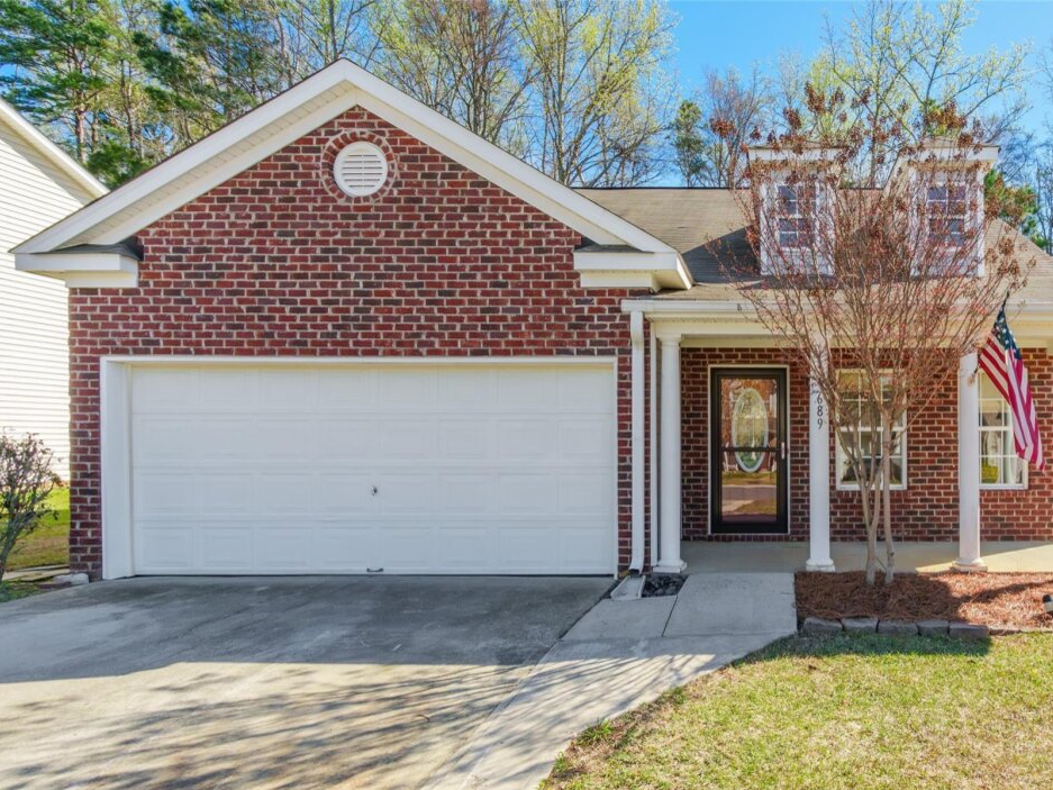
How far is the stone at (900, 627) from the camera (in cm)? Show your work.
Edges: (877, 628), (918, 629)
Physical span ≈ 32.0 cm
Span in the image = sqrt((918 - 877)^2 + (629 - 628)^2) = 41 px
Focal length ≈ 600 px
Depth = focal length * physical span / span in the image = 600 * 32.0 / 41 = 468.3 cm
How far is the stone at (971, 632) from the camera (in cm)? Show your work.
Edges: (948, 629), (989, 632)
Physical span ≈ 30.7 cm
Span in the image = sqrt((989 - 948)^2 + (632 - 629)^2) = 41 px
Depth = focal length * physical span / span in the image = 600 * 30.7 / 41 = 449.3 cm
